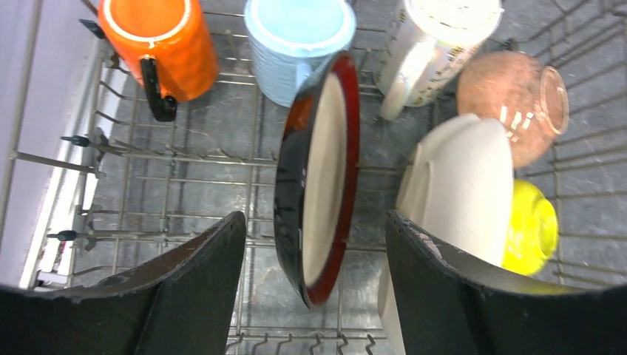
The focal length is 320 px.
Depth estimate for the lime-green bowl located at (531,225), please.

about 294 mm

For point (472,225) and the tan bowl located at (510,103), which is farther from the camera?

the tan bowl located at (510,103)

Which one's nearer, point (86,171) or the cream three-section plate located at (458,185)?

the cream three-section plate located at (458,185)

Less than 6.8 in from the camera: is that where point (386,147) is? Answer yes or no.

no

